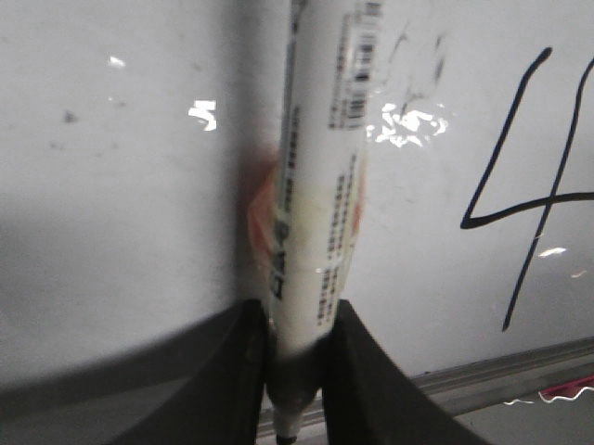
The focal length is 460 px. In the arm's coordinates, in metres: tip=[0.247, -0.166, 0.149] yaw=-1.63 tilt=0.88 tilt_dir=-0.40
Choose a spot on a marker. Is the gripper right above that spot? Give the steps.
Marker: at (319, 212)
Where the gripper would land: (295, 334)
Offset right in the image ≈ -0.012 m (as if seen from straight overhead; perspective puts the point's pixel right of the landing spot)
Offset up in the image ≈ 0.016 m
Image right, in the arm's axes = (cos(yaw), sin(yaw)) = (cos(-1.63), sin(-1.63)) = (-0.059, -0.998)
Image up, in the arm's axes = (-sin(yaw), cos(yaw)) = (0.998, -0.059)
Move = offset right × image right + offset up × image up = -0.012 × (-0.059, -0.998) + 0.016 × (0.998, -0.059) = (0.017, 0.011) m
Target = tip + move = (0.247, -0.166) + (0.017, 0.011) = (0.264, -0.155) m
Length of the move = √(0.017² + 0.011²) = 0.02025 m
Lined up (within 0.02 m)? 0.02025 ≥ 0.02, so no
